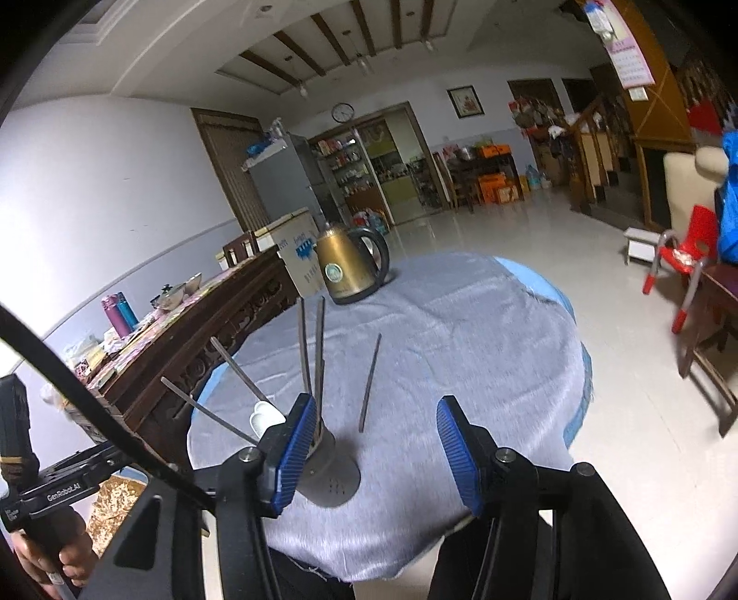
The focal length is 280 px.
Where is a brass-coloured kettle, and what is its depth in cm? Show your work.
Position in the image: (352, 276)
Opposite edges: (345, 227), (364, 297)
Span in pixels = √((364 − 345)² + (297 − 227)²) = 73 px
True span ≈ 20.1 cm
Depth = focal length × true span / span in pixels = 280 × 20.1 / 73 = 77.1 cm
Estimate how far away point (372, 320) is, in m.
0.656
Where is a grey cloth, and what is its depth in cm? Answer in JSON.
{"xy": [462, 327], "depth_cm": 49.7}
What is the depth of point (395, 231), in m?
4.189
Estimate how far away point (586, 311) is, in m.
1.189
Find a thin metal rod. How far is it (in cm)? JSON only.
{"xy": [367, 388], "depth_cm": 45.6}
